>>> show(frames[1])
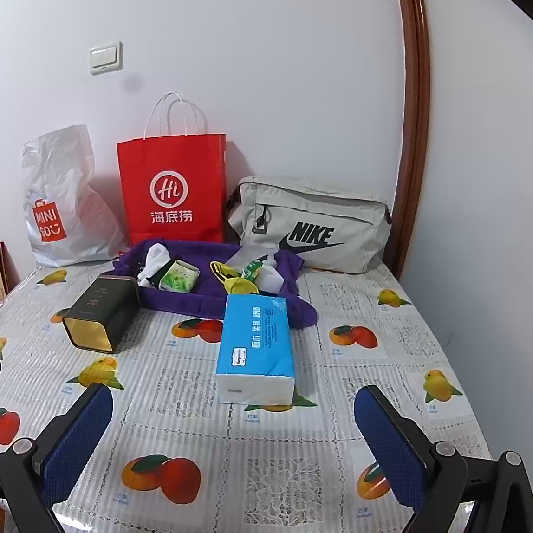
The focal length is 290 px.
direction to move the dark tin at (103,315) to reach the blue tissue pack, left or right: right
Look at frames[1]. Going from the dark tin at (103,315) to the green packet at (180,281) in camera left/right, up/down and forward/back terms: 86 millimeters right, 57 millimeters up and 133 millimeters forward.
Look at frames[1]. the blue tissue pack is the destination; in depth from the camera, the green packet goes closer
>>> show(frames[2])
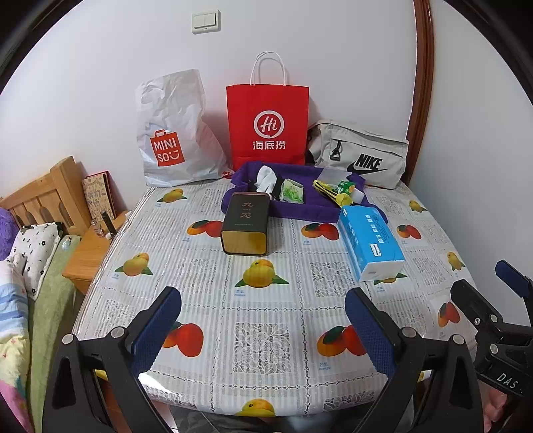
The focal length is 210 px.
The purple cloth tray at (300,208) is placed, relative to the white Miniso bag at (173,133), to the right in this shot.
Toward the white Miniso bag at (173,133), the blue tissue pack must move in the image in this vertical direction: up.
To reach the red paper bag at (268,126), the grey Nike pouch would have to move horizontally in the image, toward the left.
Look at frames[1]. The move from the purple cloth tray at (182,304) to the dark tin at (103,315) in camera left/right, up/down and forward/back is 97 millimeters left, 16 millimeters down and 96 millimeters back.
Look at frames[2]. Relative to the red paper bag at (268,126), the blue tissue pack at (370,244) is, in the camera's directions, 170 millimeters right, 318 millimeters down and 204 millimeters back.
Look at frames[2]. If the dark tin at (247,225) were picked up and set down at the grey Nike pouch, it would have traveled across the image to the right.
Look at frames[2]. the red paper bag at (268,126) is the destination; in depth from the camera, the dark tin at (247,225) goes farther
